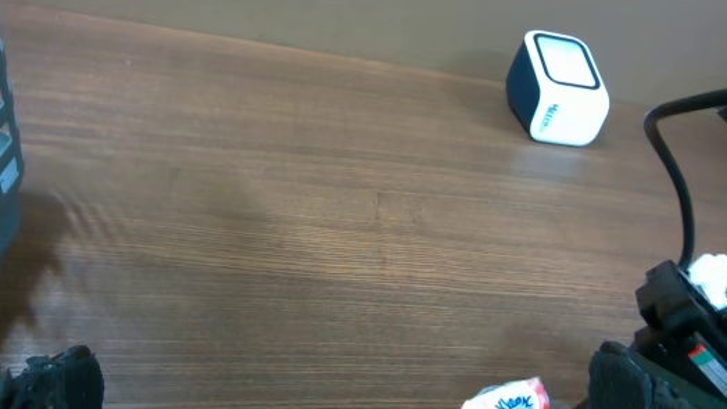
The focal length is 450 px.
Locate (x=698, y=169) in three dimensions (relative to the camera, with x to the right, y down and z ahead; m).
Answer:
(0.412, -0.043, 0.554)

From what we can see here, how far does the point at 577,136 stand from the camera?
0.52m

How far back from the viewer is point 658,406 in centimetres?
7.6

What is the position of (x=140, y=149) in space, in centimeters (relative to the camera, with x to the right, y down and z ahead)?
(-18.5, -4.6, 37.0)

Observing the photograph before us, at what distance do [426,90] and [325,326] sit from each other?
0.38 m

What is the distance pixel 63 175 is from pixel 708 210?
2.022 feet

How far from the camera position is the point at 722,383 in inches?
6.50

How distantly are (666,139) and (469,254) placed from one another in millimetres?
426

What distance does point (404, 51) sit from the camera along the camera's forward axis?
604 mm

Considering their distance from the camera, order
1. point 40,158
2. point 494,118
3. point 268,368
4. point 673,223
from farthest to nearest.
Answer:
point 494,118, point 673,223, point 40,158, point 268,368

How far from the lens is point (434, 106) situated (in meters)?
0.54

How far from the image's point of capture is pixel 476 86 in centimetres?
60.8

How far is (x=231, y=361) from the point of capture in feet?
0.82

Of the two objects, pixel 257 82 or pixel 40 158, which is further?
pixel 257 82

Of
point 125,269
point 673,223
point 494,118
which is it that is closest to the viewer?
point 125,269

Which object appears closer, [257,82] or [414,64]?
[257,82]

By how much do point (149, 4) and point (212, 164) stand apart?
0.30 meters

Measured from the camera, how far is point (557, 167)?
0.49 metres

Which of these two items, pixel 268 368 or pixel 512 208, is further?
pixel 512 208

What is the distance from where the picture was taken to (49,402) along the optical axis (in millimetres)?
80

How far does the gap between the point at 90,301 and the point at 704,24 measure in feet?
2.52

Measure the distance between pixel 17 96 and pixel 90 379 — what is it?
41.1cm

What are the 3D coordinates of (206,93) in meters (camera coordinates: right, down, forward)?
(-0.161, -0.113, 0.458)
